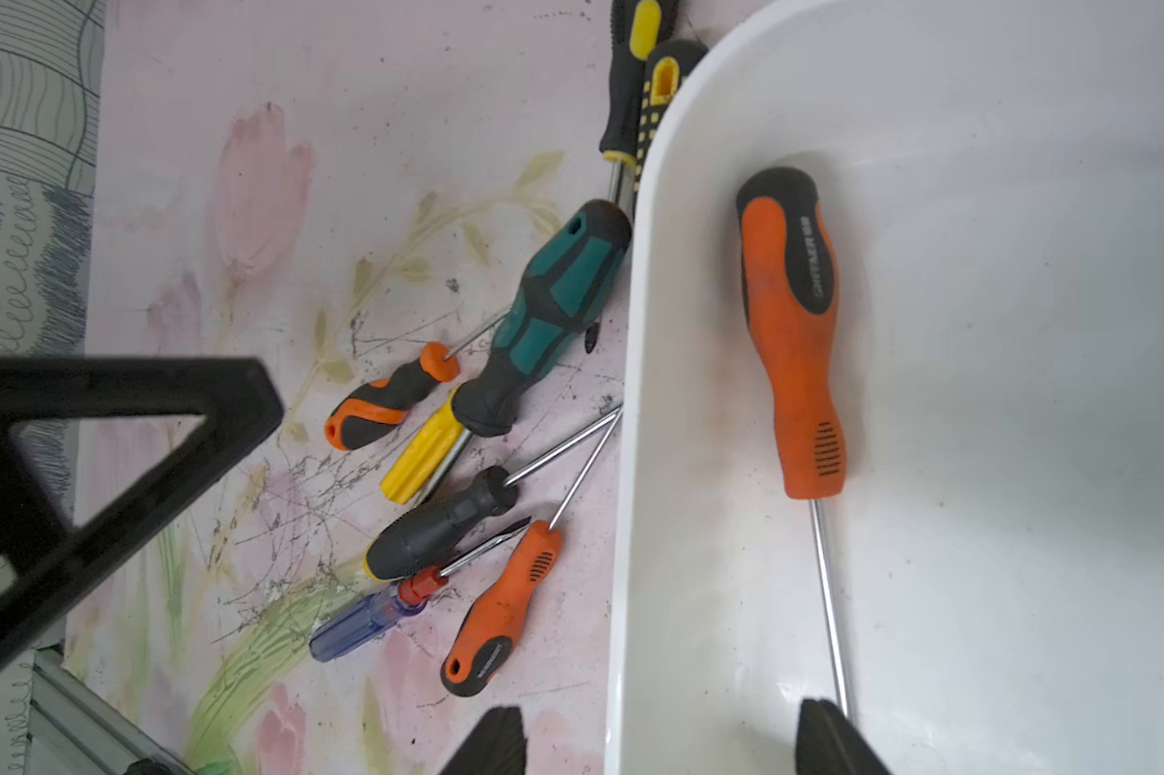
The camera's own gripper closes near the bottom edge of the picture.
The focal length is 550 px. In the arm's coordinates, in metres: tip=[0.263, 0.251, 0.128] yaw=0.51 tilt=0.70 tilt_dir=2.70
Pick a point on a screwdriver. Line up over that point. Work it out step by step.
Screwdriver: pixel (789, 256)
Spot straight below the gripper: (795, 599)
Error right in the image ≈ 0.007 m
Error up in the image ≈ 0.104 m
Image right, in the arm's axes = (cos(yaw), sin(yaw)) = (cos(0.51), sin(0.51)) = (0.873, 0.488)
Image up, in the arm's axes = (-sin(yaw), cos(yaw)) = (-0.488, 0.873)
Move = error right * image right + error up * image up = 0.007 * (0.873, 0.488) + 0.104 * (-0.488, 0.873) = (-0.045, 0.094) m
New position = tip + move = (0.263, 0.251) + (-0.045, 0.094) = (0.218, 0.345) m
Length of the move = sqrt((-0.045)^2 + 0.094^2) = 0.104 m
Lined up before the move (within 0.02 m)? 0.104 >= 0.02, so no
